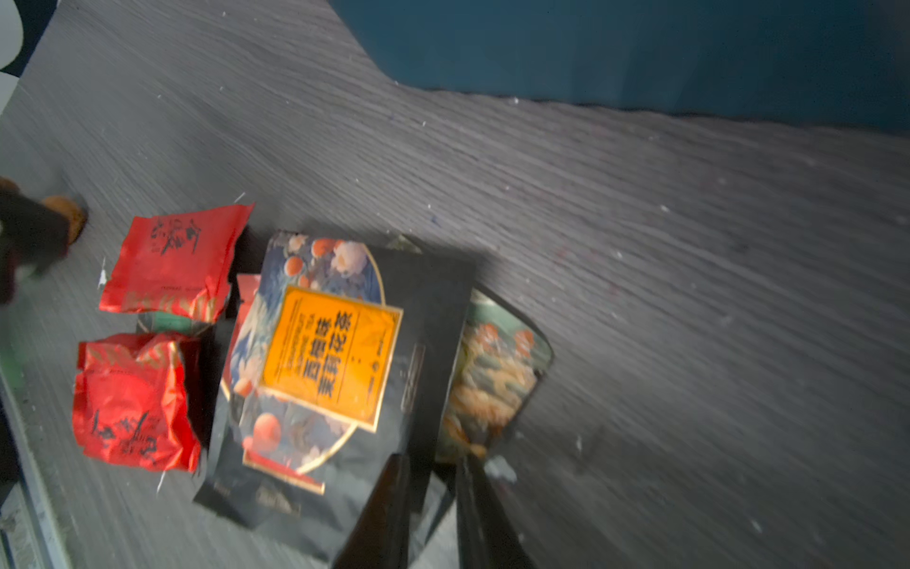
Let me know the depth of the dark bag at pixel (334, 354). Report lengths in inches.
Answer:
4.1 in
Say whether the arm needs to shift left or right to align with the dark bag.
Answer:
left
Gripper vs the dark bag in the camera picture: move up or move down to point straight at it?
Answer:
up
